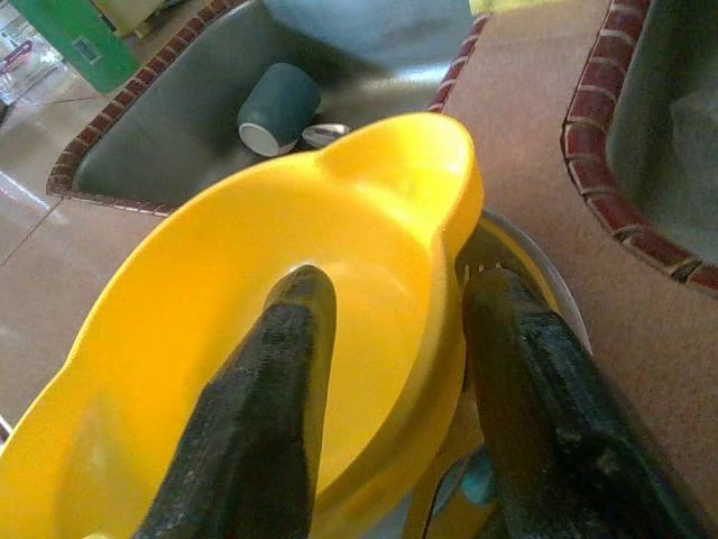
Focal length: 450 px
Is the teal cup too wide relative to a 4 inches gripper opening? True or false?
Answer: false
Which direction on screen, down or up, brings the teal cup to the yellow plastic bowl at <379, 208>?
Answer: down
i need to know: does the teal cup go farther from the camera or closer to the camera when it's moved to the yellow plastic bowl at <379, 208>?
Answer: closer
